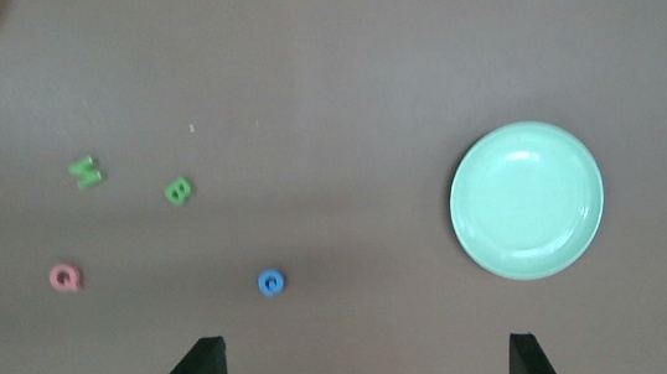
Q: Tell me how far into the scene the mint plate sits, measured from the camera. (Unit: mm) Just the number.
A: 628
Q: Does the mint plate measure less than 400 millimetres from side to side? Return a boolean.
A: true
